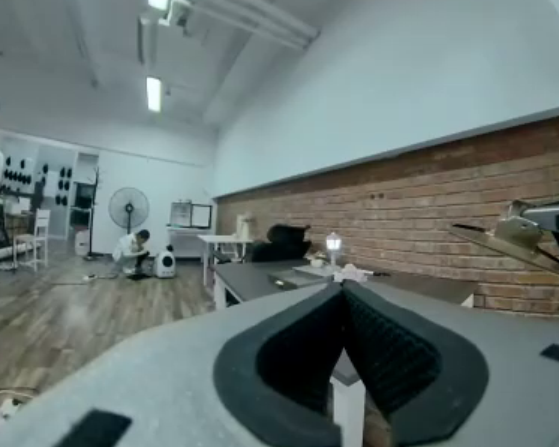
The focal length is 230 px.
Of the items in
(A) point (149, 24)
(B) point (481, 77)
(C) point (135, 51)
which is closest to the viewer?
(B) point (481, 77)

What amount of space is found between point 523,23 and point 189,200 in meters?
5.419

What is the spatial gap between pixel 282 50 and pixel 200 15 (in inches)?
42.55

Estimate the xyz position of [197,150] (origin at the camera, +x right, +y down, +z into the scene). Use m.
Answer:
(-1.890, -1.546, 4.927)

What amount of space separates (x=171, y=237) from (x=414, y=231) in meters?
4.739

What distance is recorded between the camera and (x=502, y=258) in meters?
0.676

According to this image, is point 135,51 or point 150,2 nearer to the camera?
point 150,2

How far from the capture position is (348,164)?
1.388 m

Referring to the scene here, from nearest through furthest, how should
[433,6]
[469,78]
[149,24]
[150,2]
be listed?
[469,78]
[433,6]
[150,2]
[149,24]

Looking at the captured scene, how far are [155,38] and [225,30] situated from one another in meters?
0.859

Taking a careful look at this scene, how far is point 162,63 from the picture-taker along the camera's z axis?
226.3 centimetres

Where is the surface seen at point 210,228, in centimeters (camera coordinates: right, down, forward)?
(-135.2, 12.4, 458.9)

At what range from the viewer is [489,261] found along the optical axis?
728 mm

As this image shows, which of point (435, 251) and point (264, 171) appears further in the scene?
point (264, 171)

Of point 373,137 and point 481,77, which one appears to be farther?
point 373,137

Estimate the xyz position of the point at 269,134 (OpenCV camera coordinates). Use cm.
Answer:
(-14.3, -98.2, 242.5)

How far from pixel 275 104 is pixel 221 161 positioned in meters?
2.366

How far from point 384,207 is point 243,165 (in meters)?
2.315

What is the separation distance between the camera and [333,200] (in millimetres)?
1649

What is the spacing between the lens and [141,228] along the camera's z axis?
449.5 cm

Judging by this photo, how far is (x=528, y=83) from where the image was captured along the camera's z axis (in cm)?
40.1

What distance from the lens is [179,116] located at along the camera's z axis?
4.621 metres

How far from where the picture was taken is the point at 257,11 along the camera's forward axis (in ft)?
4.891
